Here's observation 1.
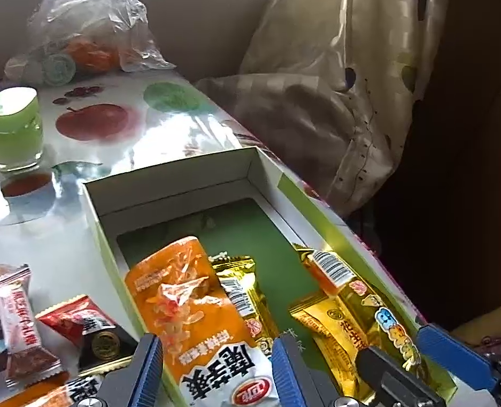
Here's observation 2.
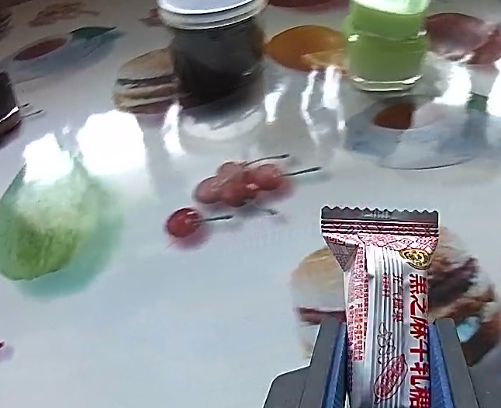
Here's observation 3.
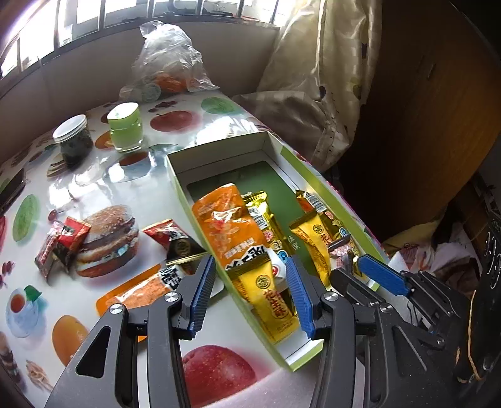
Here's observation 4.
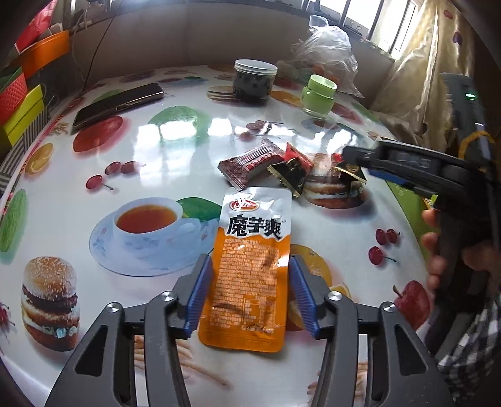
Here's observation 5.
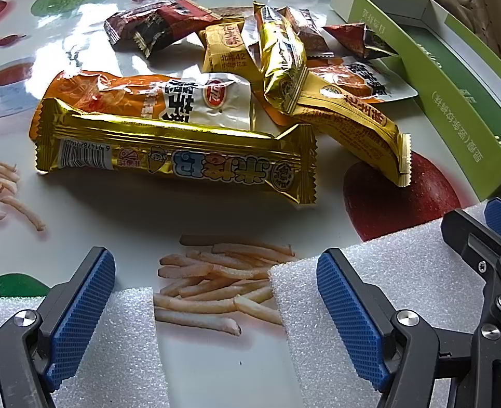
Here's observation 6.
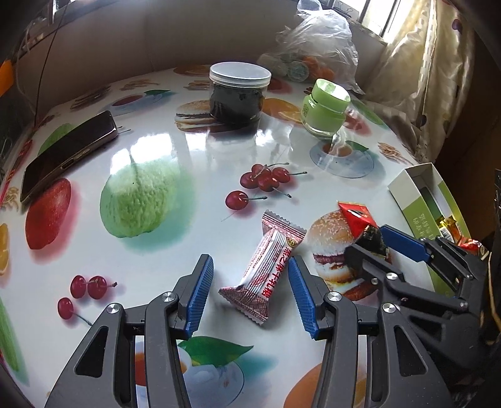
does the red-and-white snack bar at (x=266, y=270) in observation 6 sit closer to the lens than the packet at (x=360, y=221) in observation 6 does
Yes
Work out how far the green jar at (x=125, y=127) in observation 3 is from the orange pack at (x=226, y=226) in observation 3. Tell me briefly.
0.208 meters or so.
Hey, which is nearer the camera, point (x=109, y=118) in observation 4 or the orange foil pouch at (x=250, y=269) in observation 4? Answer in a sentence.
It looks like the orange foil pouch at (x=250, y=269) in observation 4 is nearer.
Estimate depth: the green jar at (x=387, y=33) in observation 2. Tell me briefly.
0.264 meters.
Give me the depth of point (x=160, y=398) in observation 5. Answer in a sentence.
The camera is 0.092 meters from point (x=160, y=398) in observation 5.
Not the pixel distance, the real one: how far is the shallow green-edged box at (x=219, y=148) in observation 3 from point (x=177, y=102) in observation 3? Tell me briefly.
approx 0.236 meters
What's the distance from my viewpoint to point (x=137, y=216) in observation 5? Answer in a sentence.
It's 0.132 meters away.
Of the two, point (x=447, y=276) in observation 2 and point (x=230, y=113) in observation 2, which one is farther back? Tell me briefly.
Point (x=230, y=113) in observation 2, I'd say.
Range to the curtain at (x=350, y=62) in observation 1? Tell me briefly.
Around 0.527 meters.
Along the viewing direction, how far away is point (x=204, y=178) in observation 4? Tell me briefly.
Looks like 0.168 meters.
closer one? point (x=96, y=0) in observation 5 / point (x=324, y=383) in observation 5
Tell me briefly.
Point (x=324, y=383) in observation 5, by the look of it.
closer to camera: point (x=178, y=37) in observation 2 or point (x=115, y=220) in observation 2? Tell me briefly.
Point (x=115, y=220) in observation 2, by the look of it.
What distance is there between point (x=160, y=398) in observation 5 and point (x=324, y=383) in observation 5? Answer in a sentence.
My estimate is 0.058 meters.
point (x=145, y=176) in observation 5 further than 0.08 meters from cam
Yes
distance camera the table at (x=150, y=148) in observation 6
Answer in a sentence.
That's 0.170 meters.
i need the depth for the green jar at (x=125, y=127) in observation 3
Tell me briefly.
About 0.217 meters from the camera.
